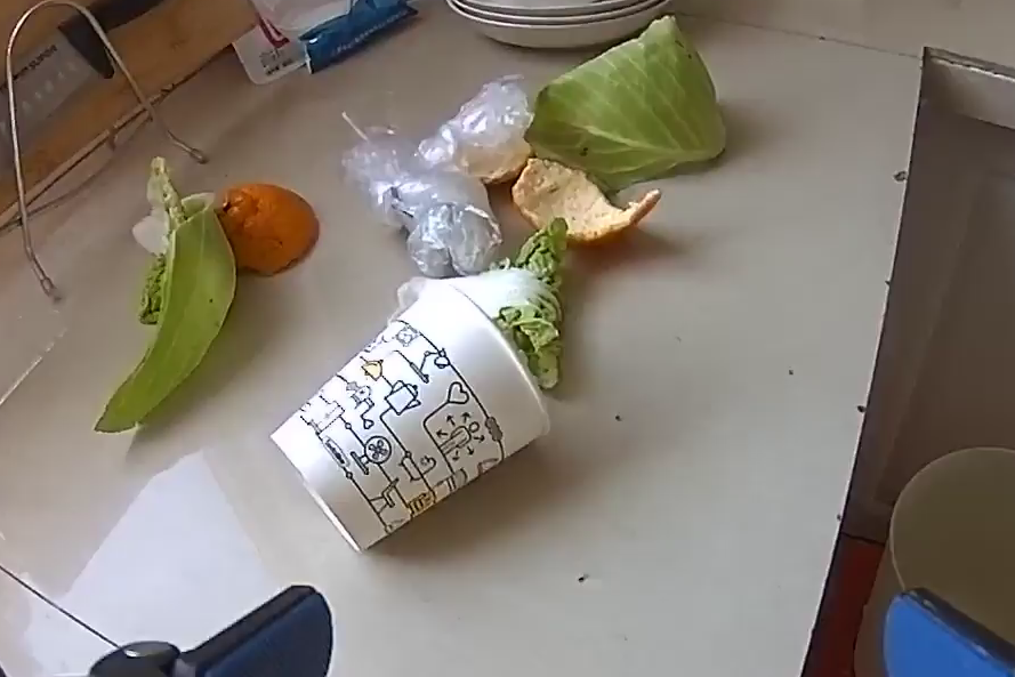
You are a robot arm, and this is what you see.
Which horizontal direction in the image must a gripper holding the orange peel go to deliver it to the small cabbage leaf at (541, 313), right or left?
right
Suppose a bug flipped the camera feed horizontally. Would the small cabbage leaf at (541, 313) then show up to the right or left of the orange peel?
left
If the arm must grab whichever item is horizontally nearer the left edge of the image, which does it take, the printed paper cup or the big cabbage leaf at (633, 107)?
the printed paper cup
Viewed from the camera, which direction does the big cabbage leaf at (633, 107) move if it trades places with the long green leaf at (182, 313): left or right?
left
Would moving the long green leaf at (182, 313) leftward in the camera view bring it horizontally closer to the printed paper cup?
no
